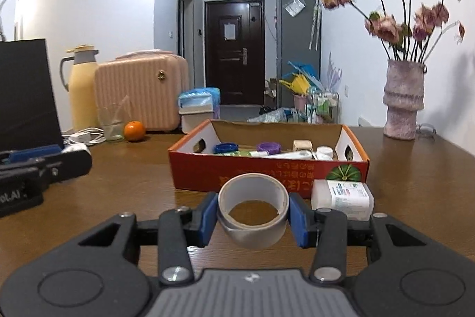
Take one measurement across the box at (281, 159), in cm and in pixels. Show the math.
Physical span ≈ 31.9 cm
Endpoints: (168, 156), (369, 162)
Apparent span = √((369 − 168)² + (162 − 156)²) = 201 px
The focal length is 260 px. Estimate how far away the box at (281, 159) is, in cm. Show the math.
Distance = focal length × physical span / apparent span = 260 × 31.9 / 201 = 41.3 cm
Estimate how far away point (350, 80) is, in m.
1.890
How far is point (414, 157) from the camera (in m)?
0.554
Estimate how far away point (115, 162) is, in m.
0.541
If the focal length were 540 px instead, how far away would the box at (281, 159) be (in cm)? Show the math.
Distance = focal length × physical span / apparent span = 540 × 31.9 / 201 = 85.7 cm
